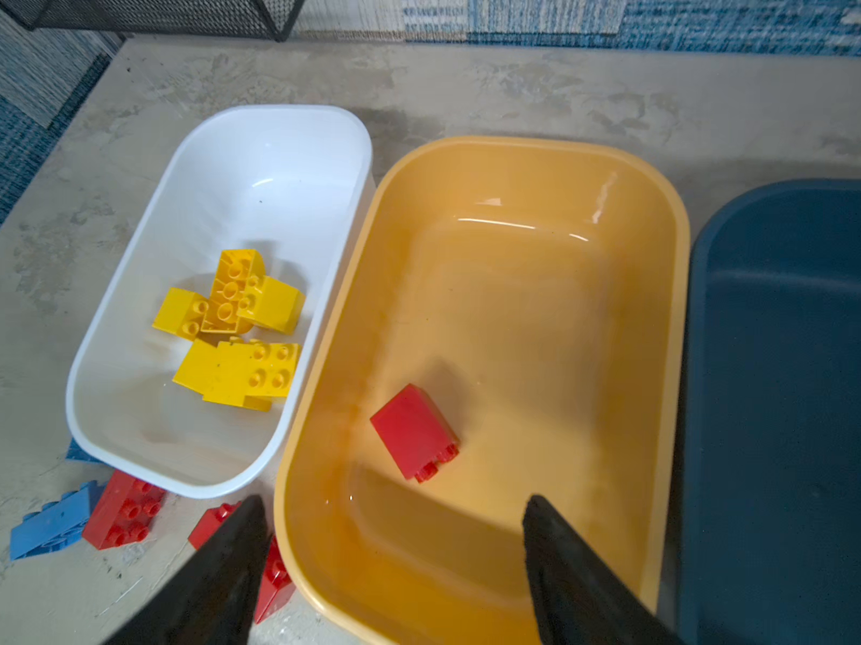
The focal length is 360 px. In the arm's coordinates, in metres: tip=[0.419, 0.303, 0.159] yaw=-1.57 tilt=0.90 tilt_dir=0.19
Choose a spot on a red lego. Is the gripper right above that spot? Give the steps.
Red lego: at (409, 424)
Where the gripper would land: (448, 507)
Error right in the picture ≈ -0.016 m
Error up in the picture ≈ 0.041 m
Picture right, in the arm's axes = (cos(yaw), sin(yaw)) = (cos(-1.57), sin(-1.57)) = (0.001, -1.000)
Picture up, in the arm's axes = (-sin(yaw), cos(yaw)) = (1.000, 0.001)
Move = error right × picture right + error up × picture up = -0.016 × (0.001, -1.000) + 0.041 × (1.000, 0.001) = (0.041, 0.016) m
Target = tip + move = (0.419, 0.303) + (0.041, 0.016) = (0.460, 0.319) m
Length of the move = √(0.041² + 0.016²) = 0.044 m
Lined up (within 0.02 m)? 0.044 ≥ 0.02, so no
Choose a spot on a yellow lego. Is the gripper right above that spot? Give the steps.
Yellow lego: at (183, 307)
Where the gripper would land: (448, 507)
Error right in the picture ≈ -0.185 m
Error up in the picture ≈ 0.123 m
Picture right, in the arm's axes = (cos(yaw), sin(yaw)) = (cos(-1.57), sin(-1.57)) = (0.001, -1.000)
Picture up, in the arm's axes = (-sin(yaw), cos(yaw)) = (1.000, 0.001)
Move = error right × picture right + error up × picture up = -0.185 × (0.001, -1.000) + 0.123 × (1.000, 0.001) = (0.123, 0.185) m
Target = tip + move = (0.419, 0.303) + (0.123, 0.185) = (0.542, 0.488) m
Length of the move = √(0.123² + 0.185²) = 0.222 m
Lined up (within 0.02 m)? 0.222 ≥ 0.02, so no
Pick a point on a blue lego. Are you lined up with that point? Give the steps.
Blue lego: at (47, 531)
Where the gripper would land: (448, 507)
Error right in the picture ≈ -0.264 m
Error up in the picture ≈ -0.018 m
Picture right, in the arm's axes = (cos(yaw), sin(yaw)) = (cos(-1.57), sin(-1.57)) = (0.001, -1.000)
Picture up, in the arm's axes = (-sin(yaw), cos(yaw)) = (1.000, 0.001)
Move = error right × picture right + error up × picture up = -0.264 × (0.001, -1.000) + (-0.018) × (1.000, 0.001) = (-0.018, 0.264) m
Target = tip + move = (0.419, 0.303) + (-0.018, 0.264) = (0.401, 0.567) m
Length of the move = √((-0.018)² + 0.264²) = 0.265 m
Lined up (within 0.02 m)? 0.265 ≥ 0.02, so no
